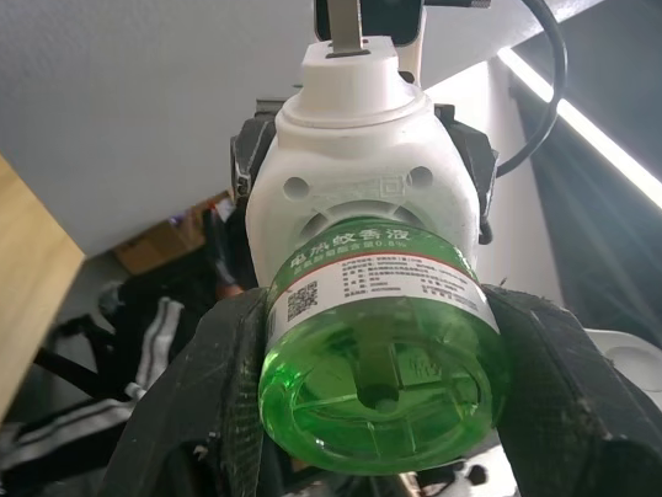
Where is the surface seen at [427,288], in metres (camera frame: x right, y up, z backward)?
(0.015, -0.006, -0.077)

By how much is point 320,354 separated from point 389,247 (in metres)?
0.022

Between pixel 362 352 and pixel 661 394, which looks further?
pixel 661 394

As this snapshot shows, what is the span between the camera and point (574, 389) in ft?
0.205

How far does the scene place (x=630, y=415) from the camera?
60 mm

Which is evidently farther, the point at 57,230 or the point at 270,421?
the point at 57,230

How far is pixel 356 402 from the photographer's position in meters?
0.082

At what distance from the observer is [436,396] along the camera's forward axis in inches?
3.26

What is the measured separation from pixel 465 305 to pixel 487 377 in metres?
0.012

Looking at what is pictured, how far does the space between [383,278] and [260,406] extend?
2.8 centimetres

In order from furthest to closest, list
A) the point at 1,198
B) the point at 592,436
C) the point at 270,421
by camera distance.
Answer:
the point at 1,198 → the point at 270,421 → the point at 592,436

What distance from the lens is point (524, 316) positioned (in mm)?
73

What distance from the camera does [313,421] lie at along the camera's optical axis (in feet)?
0.275

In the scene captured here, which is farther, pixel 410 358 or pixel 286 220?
pixel 286 220

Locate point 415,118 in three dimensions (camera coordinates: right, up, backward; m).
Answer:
(0.018, 0.028, -0.104)

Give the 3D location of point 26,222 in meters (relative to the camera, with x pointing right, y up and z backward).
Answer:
(-0.323, 0.028, -0.512)

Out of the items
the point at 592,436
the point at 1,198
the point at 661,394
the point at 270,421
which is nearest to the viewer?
the point at 592,436

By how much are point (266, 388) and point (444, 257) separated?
0.123ft

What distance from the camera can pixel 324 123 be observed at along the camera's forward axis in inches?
4.06

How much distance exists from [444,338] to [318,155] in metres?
0.048

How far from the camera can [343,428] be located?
0.085 m

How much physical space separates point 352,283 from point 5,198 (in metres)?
0.541

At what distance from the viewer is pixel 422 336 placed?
75mm
